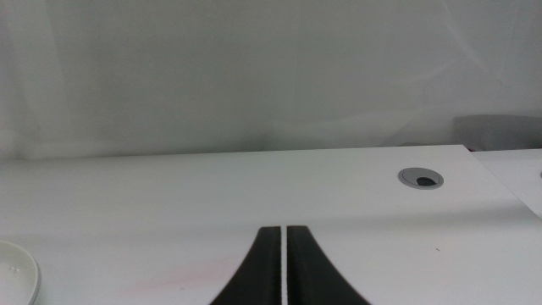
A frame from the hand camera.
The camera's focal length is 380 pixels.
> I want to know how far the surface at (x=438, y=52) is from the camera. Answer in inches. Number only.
22.9
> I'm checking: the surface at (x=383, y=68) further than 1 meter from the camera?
No
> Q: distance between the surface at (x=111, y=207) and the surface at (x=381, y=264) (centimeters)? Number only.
32.0
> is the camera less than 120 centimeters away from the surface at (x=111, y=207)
Yes
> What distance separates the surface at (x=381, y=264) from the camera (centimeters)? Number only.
36.7
